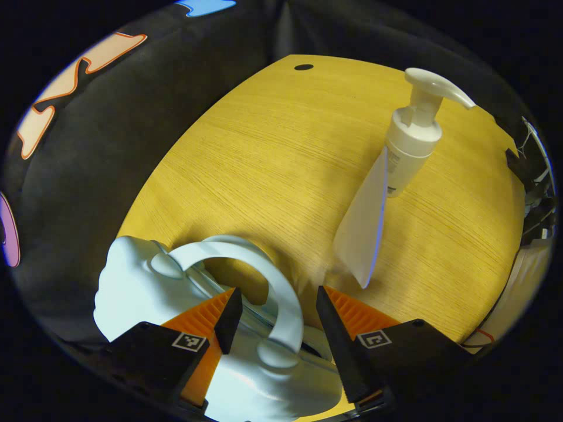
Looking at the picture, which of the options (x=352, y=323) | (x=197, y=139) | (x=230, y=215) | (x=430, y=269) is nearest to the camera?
(x=352, y=323)

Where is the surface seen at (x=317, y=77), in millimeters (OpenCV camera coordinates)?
(98, -399, 368)

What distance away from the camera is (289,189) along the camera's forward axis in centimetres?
26.6

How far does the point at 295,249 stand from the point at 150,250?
0.558 ft

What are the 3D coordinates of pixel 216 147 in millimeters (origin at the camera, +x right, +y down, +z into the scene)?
(-132, -146, 346)

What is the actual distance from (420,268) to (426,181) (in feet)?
0.459

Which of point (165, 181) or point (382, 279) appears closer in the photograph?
point (382, 279)

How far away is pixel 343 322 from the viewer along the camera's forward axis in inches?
3.29

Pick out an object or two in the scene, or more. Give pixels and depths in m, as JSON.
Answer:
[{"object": "suitcase handle", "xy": [276, 293], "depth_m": 0.131}, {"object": "worktop", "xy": [264, 153], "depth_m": 0.304}]

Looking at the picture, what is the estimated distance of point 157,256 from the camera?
141 millimetres

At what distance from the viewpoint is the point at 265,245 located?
0.244 metres

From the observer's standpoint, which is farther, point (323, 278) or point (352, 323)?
point (323, 278)

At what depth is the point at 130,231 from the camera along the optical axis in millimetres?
349

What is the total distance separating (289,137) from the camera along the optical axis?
303 mm

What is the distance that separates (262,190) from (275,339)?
0.224m

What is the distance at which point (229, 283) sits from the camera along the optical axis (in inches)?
9.13

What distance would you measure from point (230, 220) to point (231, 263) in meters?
0.073

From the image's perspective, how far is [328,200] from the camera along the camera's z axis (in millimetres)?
244
